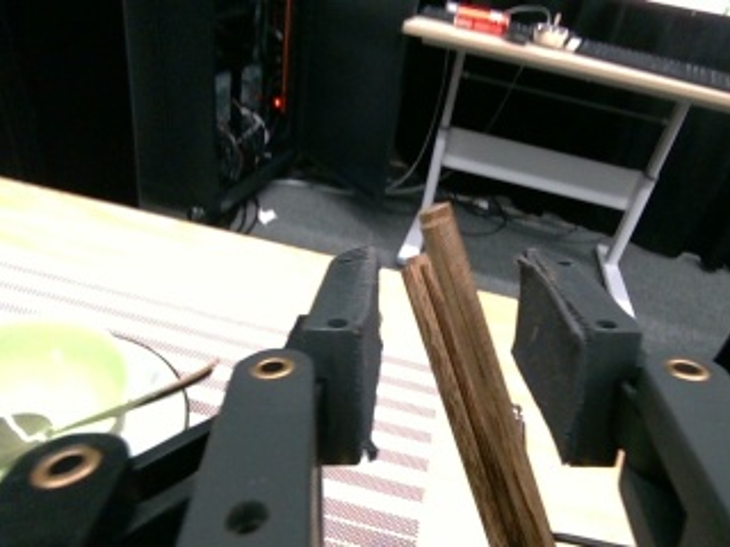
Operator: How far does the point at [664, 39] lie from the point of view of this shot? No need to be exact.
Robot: About 1.6 meters
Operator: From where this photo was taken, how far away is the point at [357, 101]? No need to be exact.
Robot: About 1.7 meters
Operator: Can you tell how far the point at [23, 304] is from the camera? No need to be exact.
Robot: About 0.4 meters
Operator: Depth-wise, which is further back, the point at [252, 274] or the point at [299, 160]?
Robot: The point at [299, 160]
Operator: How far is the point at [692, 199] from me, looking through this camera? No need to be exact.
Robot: About 1.8 meters
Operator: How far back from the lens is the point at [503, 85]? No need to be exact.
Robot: About 1.8 meters
